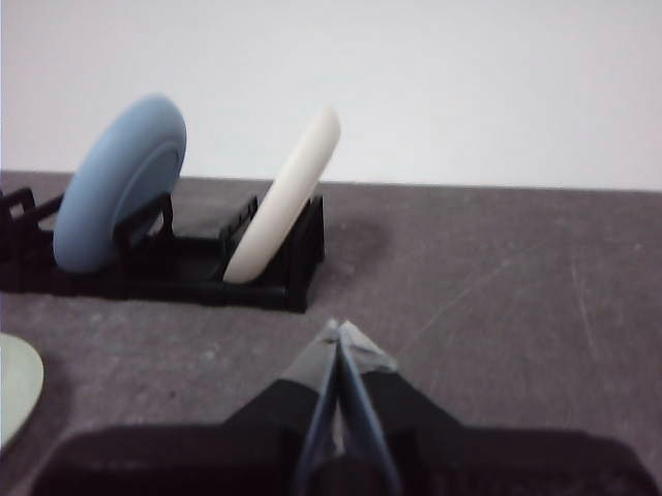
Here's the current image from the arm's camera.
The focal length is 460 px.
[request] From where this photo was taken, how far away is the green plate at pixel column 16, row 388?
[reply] It's 335 millimetres away.
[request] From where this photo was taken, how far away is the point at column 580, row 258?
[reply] It's 534 millimetres away.
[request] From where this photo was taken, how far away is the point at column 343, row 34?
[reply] It's 697 millimetres away.
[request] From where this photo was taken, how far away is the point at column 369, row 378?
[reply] It's 97 millimetres away.
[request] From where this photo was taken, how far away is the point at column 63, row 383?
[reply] It's 357 millimetres away.
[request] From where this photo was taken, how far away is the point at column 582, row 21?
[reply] It's 658 millimetres away.
